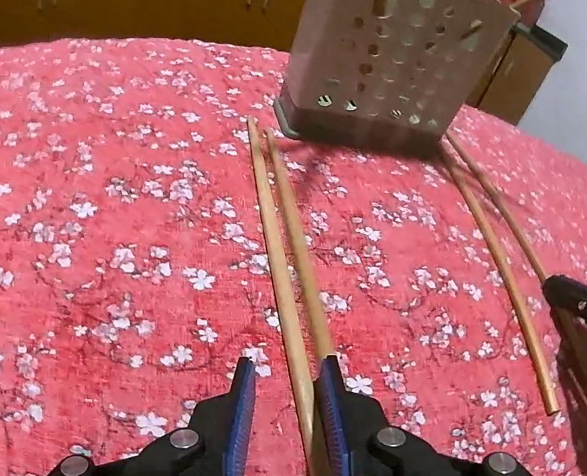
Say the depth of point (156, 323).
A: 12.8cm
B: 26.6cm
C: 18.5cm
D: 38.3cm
A
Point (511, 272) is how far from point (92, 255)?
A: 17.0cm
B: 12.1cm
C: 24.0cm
C
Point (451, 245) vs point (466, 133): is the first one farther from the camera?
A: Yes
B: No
B
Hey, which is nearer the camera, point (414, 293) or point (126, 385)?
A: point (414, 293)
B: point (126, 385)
B
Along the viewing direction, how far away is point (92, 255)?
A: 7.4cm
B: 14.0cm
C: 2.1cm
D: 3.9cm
B
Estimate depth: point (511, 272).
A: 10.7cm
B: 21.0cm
B
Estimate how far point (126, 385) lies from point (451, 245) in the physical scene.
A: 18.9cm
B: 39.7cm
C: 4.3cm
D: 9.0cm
A
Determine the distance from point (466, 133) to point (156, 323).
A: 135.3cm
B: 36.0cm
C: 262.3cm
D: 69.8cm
B
